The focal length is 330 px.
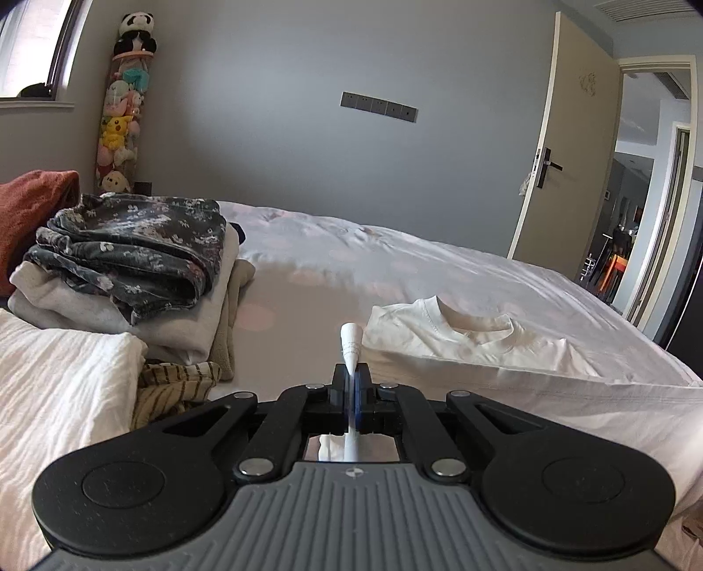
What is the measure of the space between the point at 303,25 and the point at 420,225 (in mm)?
1400

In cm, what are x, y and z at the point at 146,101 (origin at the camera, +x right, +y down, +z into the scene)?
(-123.8, -116.3, 142.7)

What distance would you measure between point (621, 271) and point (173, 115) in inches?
163.41

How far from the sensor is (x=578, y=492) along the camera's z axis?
4.4cm

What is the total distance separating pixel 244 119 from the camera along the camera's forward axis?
1582 millimetres

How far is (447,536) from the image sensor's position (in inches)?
1.64

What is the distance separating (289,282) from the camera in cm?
56.3

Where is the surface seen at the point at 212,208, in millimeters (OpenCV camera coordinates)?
(-212, -130, 454)

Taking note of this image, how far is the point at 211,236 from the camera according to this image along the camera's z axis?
0.40 meters

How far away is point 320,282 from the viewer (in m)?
0.59

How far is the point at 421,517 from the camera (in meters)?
0.05

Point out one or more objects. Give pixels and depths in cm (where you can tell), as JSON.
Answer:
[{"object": "cream T-shirt", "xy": [475, 338], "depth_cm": 51.7}, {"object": "bed", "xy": [396, 264], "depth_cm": 79.4}, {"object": "white sheet", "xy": [62, 387]}, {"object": "striped cloth", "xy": [176, 387], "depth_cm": 21.6}]

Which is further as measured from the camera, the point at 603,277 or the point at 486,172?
the point at 603,277

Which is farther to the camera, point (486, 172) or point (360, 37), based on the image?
point (486, 172)

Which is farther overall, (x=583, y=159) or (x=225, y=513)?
(x=583, y=159)

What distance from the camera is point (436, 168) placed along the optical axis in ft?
5.79

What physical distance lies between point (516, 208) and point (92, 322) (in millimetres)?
2106

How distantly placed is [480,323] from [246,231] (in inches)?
23.27
